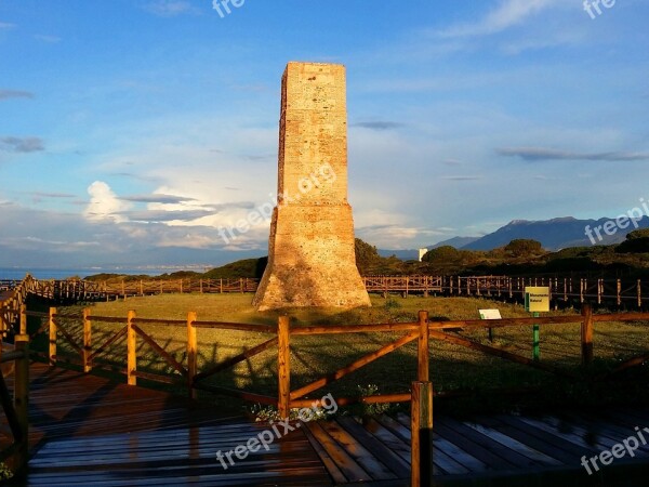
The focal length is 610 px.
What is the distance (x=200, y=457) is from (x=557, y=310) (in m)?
24.3

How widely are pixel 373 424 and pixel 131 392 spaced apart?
370 cm

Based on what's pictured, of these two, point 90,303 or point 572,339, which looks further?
point 90,303

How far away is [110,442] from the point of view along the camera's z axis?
5.45m

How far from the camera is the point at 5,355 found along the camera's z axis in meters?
4.50

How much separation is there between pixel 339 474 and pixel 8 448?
97.9 inches

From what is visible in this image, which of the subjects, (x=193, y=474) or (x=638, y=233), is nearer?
(x=193, y=474)

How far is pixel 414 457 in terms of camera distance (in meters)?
3.58

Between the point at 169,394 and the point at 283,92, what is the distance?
18260 mm

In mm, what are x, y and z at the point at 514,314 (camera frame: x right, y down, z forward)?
(7232, 2702, 23385)

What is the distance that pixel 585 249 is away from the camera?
192 feet

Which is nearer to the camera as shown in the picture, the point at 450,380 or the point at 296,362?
the point at 450,380

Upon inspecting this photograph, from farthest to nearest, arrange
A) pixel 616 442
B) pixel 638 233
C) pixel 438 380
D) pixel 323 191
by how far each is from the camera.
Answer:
pixel 638 233
pixel 323 191
pixel 438 380
pixel 616 442

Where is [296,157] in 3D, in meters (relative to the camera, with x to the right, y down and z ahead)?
(-1.07, -3.30, 23.24)

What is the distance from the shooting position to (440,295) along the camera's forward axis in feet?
126

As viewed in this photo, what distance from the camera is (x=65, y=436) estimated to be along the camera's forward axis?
18.6 feet

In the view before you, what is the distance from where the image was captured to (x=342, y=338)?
17.7m

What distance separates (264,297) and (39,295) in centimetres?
1958

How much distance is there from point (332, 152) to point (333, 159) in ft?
0.98

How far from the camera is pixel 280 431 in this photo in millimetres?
5688

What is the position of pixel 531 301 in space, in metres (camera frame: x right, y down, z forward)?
(4.13, 1.16, 12.26)

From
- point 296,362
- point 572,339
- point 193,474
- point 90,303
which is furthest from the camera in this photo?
point 90,303

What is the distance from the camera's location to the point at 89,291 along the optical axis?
40.9 metres
